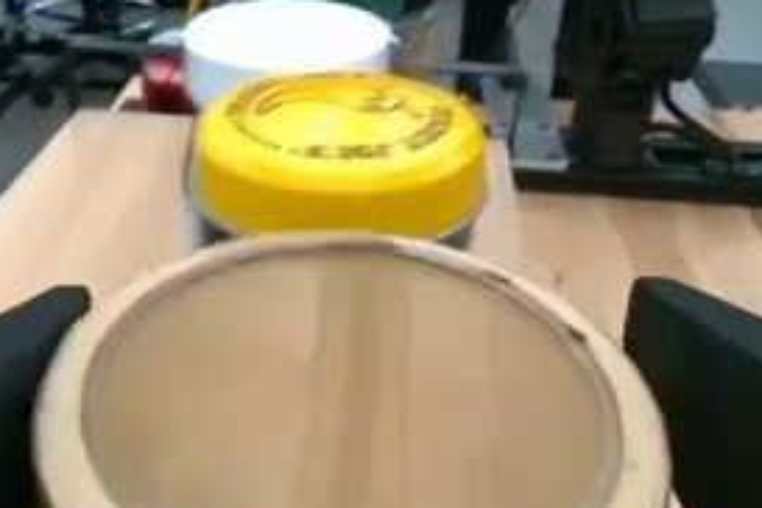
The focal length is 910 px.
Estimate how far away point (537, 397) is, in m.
0.086
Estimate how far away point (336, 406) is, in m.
0.089
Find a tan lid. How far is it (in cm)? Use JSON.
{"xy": [339, 394], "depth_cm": 9.0}
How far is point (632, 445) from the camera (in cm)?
7.9
